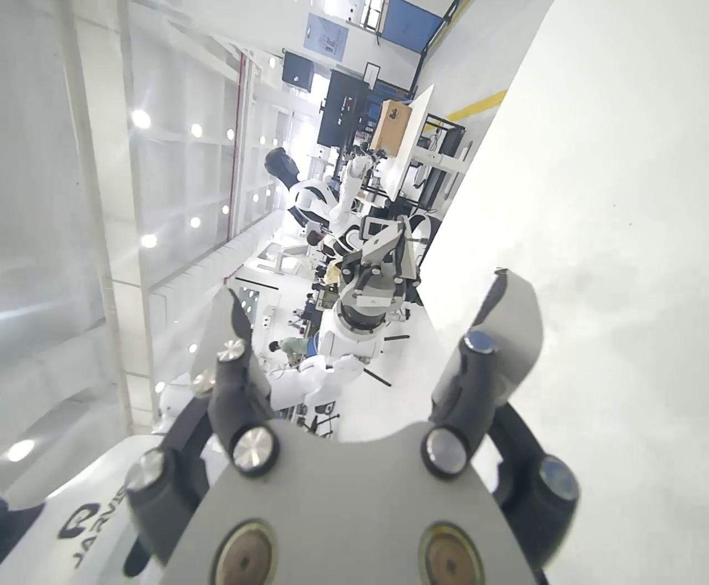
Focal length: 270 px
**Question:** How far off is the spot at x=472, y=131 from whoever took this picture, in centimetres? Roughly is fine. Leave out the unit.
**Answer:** 205

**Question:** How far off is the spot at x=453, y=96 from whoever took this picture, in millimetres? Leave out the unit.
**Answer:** 2647

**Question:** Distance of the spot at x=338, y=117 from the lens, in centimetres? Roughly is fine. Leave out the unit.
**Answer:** 338

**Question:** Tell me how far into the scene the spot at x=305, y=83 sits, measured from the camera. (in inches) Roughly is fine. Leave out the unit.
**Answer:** 179

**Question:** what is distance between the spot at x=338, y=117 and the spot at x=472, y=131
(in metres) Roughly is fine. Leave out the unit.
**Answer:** 2.03

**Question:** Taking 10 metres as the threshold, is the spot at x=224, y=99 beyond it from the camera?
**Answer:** nope

